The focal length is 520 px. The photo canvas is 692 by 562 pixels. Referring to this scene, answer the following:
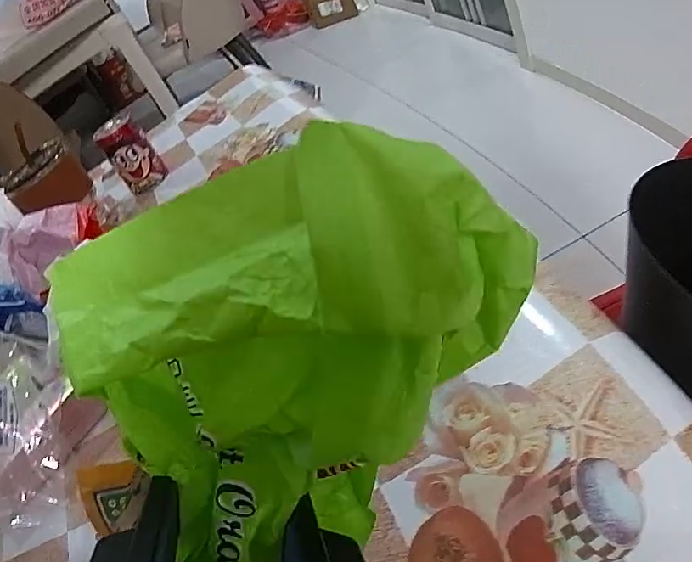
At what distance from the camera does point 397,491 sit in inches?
9.09

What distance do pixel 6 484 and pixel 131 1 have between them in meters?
3.250

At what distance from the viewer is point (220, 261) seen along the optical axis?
0.089 meters

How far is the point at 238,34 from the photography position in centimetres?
167.7

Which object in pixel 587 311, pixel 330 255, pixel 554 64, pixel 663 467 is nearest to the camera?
pixel 330 255

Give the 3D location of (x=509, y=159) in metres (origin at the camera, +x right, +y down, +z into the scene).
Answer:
(0.441, -0.327, 1.324)

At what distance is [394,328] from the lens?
0.087 metres

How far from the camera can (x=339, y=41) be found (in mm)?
2378

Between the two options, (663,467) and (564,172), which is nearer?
(663,467)

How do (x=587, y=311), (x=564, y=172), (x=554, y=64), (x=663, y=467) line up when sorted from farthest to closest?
(x=554, y=64) > (x=564, y=172) > (x=587, y=311) > (x=663, y=467)

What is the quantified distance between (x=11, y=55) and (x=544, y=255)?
4.667 feet

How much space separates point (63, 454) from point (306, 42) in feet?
8.508

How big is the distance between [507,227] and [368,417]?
44mm

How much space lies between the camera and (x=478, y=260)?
9.6 cm

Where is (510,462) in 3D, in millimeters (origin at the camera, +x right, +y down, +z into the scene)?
(78, 78, 220)

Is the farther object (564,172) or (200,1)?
(200,1)

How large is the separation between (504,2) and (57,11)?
4.470 feet

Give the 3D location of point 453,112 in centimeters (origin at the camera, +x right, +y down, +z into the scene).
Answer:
(35.5, -52.8, 156.8)

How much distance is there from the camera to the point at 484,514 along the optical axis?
208 mm

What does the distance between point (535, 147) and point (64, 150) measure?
3.871ft

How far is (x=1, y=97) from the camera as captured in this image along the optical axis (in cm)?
96.8

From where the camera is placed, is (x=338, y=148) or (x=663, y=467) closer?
(x=338, y=148)

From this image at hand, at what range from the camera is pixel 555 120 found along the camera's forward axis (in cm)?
138.2
